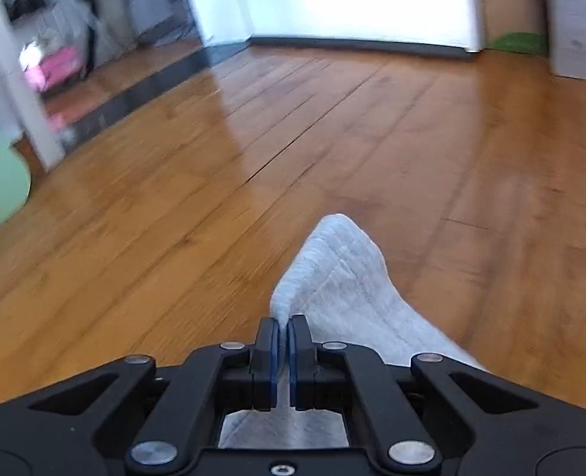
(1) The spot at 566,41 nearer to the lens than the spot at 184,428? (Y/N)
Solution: N
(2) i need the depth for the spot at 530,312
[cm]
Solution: 30.7 cm
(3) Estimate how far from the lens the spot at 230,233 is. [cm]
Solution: 48.1 cm
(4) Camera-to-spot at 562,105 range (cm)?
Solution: 56.4 cm
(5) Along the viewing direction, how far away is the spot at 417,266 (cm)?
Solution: 37.8 cm
